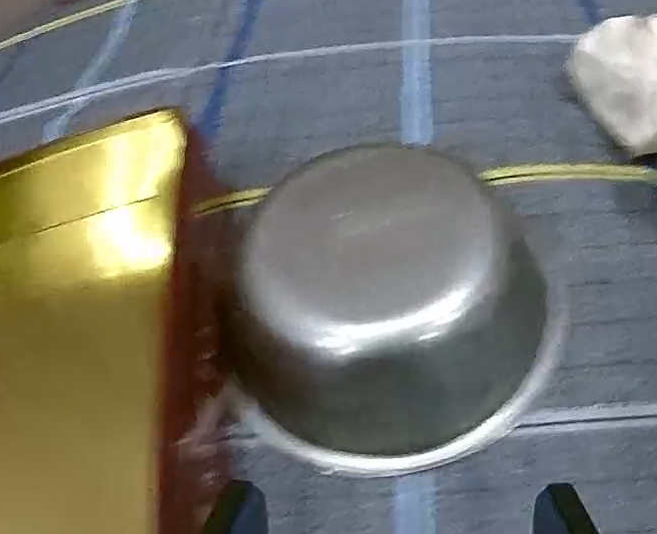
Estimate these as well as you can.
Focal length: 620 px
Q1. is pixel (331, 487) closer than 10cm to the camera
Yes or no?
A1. no

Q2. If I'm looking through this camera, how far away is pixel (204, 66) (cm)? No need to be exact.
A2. about 35cm

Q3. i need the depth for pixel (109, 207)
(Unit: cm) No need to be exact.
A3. about 28cm

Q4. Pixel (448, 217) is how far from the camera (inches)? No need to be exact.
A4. about 7in

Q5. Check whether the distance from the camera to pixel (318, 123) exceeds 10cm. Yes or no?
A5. yes

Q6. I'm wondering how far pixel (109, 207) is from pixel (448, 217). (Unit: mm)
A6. about 170mm

